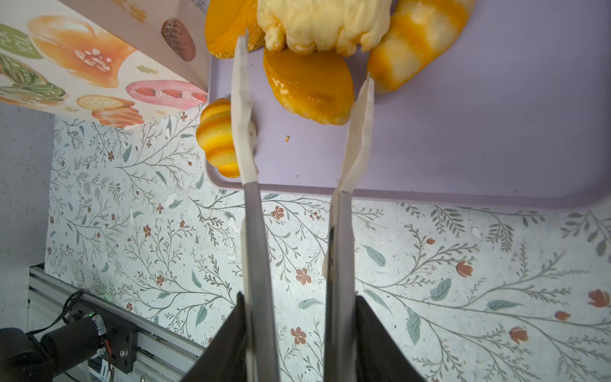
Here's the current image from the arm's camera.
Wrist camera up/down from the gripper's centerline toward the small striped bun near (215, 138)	Up
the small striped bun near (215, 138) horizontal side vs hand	Left
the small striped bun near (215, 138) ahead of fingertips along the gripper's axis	0.172 m
